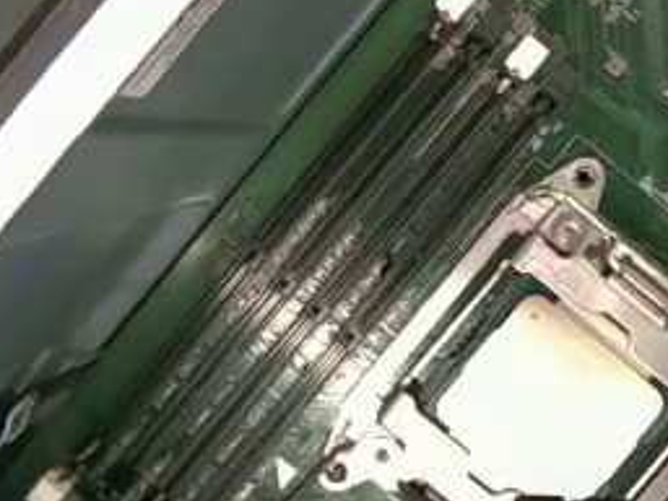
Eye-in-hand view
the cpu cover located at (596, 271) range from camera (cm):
23.9
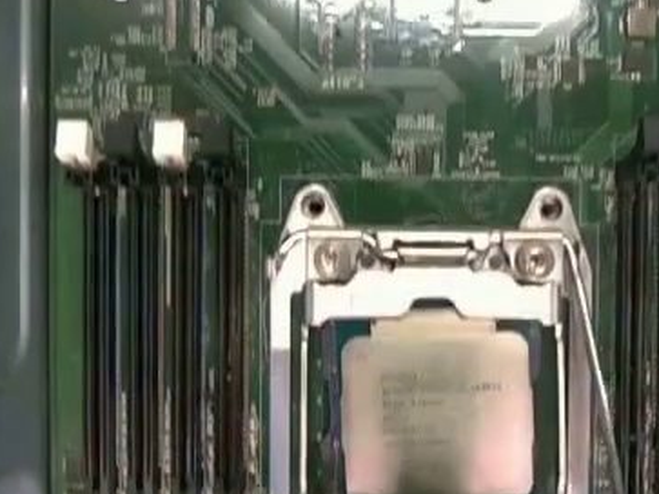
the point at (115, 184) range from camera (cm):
16.5
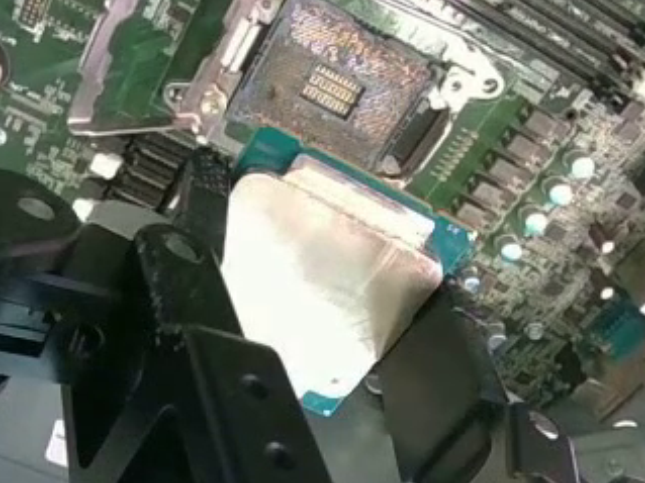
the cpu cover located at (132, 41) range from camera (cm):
27.5
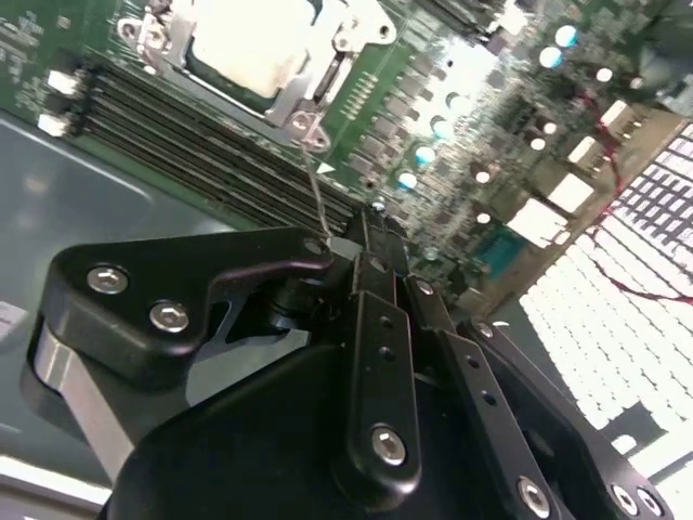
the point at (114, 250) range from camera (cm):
7.7
